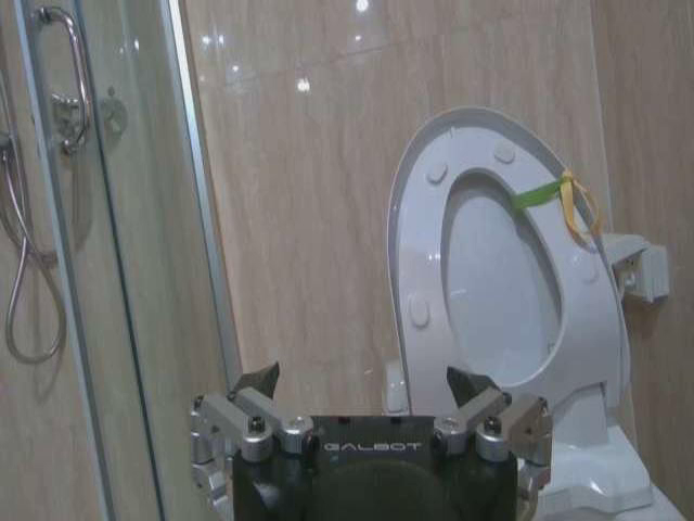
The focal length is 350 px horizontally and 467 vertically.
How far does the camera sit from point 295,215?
0.970 meters

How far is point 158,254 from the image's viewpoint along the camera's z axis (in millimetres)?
756

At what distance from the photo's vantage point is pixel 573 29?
959mm

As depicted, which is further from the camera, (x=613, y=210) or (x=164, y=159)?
(x=613, y=210)

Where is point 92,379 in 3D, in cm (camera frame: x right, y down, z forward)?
(-40.9, 13.6, 56.1)

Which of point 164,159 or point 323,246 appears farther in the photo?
point 323,246

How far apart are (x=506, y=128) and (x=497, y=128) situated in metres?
0.018

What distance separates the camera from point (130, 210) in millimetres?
675

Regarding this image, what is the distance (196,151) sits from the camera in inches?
36.72

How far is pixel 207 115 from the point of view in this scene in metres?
0.968

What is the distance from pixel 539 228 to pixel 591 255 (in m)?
0.092

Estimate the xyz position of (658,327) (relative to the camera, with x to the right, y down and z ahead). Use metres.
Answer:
(0.786, 0.117, 0.883)

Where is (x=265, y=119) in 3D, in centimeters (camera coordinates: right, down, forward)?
(-22.9, -29.9, 96.4)

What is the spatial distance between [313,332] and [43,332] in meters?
0.751

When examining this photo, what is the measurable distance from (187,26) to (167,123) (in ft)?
0.720

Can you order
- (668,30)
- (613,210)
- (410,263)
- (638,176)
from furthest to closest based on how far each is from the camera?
1. (613,210)
2. (638,176)
3. (668,30)
4. (410,263)

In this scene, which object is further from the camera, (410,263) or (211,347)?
(211,347)

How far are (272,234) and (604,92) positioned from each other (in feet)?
3.127

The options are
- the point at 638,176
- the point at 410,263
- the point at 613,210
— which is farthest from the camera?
the point at 613,210

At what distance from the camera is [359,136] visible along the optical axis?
963 millimetres

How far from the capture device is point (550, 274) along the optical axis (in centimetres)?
65.2

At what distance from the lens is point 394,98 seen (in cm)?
96.1

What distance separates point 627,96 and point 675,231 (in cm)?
27.7
